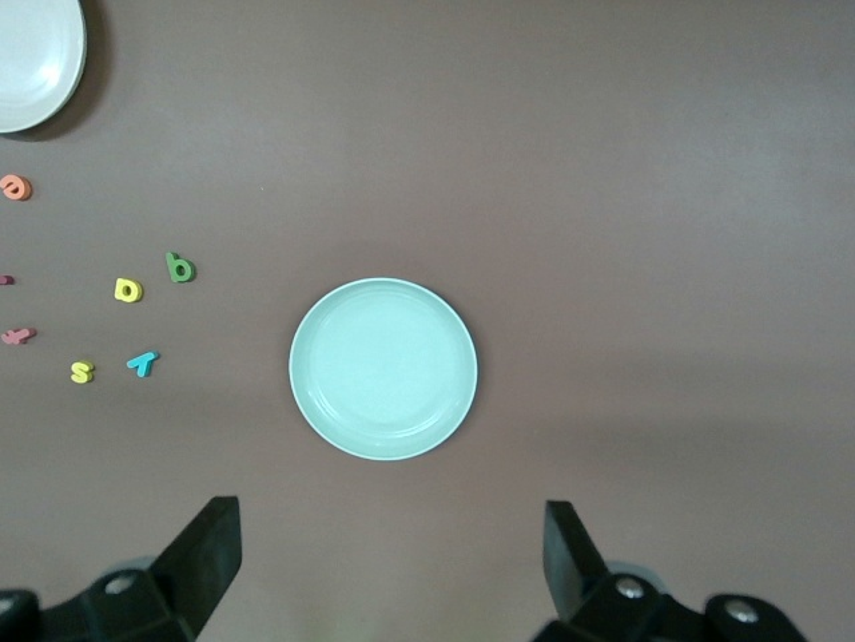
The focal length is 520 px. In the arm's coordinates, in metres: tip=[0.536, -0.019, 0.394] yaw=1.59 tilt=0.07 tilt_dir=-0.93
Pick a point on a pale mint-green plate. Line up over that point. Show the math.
Pale mint-green plate: pixel (384, 364)
Spot straight below the gripper: (439, 321)
Error right in the image ≈ -0.061 m
Error up in the image ≈ -0.048 m
Image right, in the arm's axes = (cos(yaw), sin(yaw)) = (cos(1.59), sin(1.59)) = (-0.019, 1.000)
Image up, in the arm's axes = (-sin(yaw), cos(yaw)) = (-1.000, -0.019)
Move = error right · image right + error up · image up = -0.061 · (-0.019, 1.000) + (-0.048) · (-1.000, -0.019) = (0.049, -0.060) m
Target = tip + move = (0.536, -0.019) + (0.049, -0.060) = (0.585, -0.079) m
Distance to move = √(0.049² + (-0.060)²) = 0.077 m
Already lined up (within 0.02 m)? 0.077 ≥ 0.02, so no
